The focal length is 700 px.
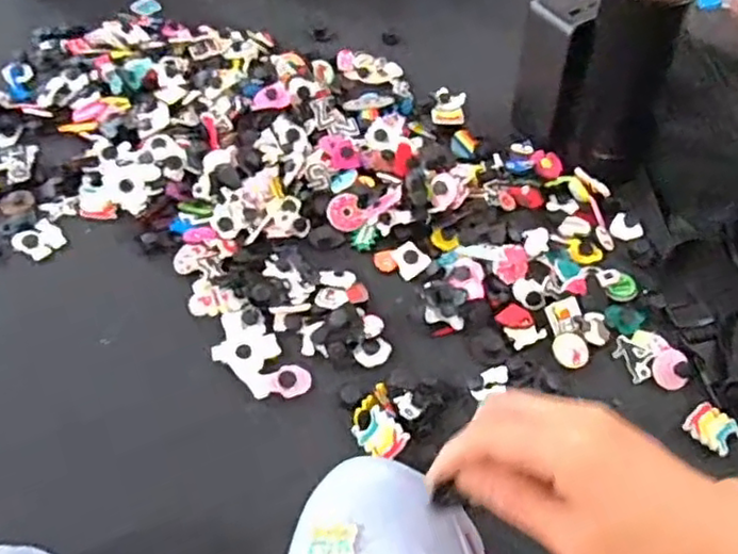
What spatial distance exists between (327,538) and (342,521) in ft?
0.034

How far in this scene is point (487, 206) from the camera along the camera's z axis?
539mm

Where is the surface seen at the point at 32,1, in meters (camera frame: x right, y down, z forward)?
(-0.343, -0.289, 0.749)

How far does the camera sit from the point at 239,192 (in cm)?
55.0

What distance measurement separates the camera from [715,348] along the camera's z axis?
17.97 inches

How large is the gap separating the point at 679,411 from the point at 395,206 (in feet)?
0.817

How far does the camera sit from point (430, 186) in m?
0.537

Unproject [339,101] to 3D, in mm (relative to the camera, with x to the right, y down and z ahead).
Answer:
(-23, -160, 624)

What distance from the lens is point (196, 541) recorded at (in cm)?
41.6

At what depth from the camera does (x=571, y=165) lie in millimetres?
562

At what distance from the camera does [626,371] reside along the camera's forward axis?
1.508 ft

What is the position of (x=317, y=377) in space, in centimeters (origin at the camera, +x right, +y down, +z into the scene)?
(-2.9, 6.4, 47.0)

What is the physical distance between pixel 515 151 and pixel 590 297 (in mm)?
158

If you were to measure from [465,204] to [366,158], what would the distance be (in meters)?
0.093

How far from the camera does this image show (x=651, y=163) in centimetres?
52.5

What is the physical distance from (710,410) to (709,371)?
29 millimetres

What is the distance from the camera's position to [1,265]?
536mm

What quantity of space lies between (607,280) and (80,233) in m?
0.393

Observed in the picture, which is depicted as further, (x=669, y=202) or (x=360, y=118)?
(x=360, y=118)
